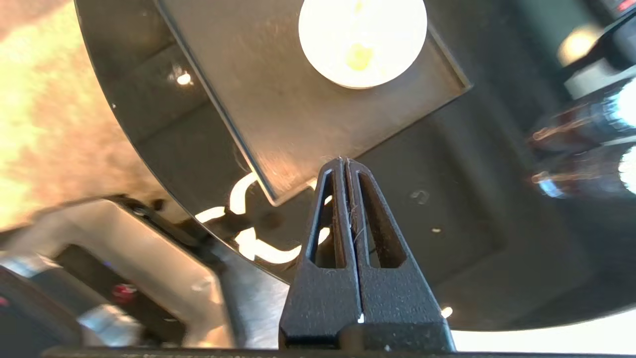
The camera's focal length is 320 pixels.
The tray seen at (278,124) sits 0.36 metres from the camera.
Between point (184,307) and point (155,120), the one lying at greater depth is point (184,307).
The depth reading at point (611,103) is 0.34 metres.
